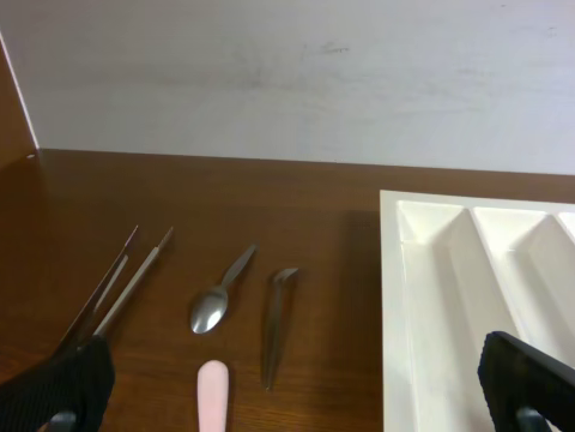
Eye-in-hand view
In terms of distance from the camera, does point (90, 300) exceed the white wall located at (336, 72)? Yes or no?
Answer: No.
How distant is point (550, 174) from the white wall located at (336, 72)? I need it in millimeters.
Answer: They're about 355 mm apart.
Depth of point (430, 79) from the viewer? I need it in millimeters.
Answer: Approximately 533 mm.
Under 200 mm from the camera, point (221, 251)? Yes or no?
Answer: No.
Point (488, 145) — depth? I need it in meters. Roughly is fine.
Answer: Maybe 0.56 m.
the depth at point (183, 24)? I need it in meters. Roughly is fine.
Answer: It's about 0.55 m away.
